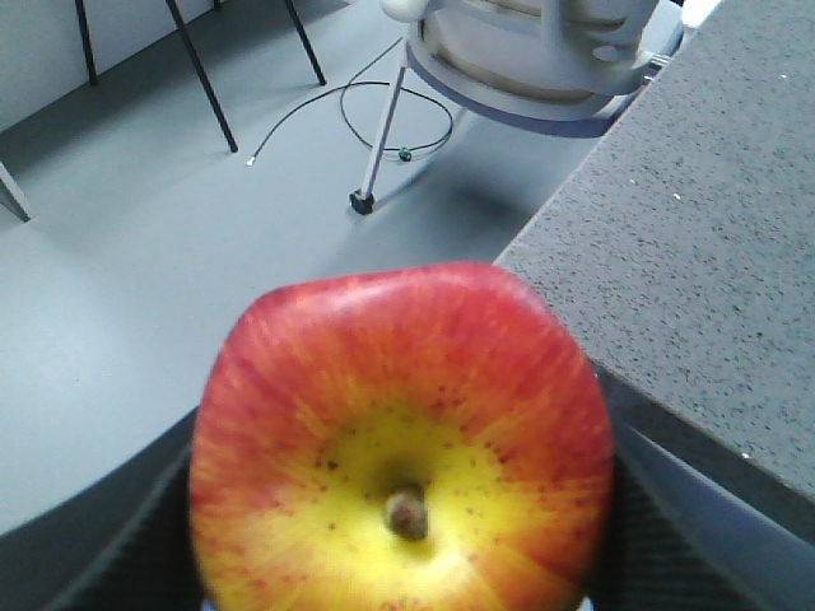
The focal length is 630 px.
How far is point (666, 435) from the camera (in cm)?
33.5
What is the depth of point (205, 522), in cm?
7.9
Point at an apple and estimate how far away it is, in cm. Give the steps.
Position in the image: (405, 447)
Opposite edges: (194, 437), (610, 437)
Span in the image = 610 − 194 = 416 px
Actual span ≈ 5.8 cm
Distance = focal length × actual span / span in the image = 630 × 5.8 / 416 = 8.8 cm
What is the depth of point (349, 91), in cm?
177.4
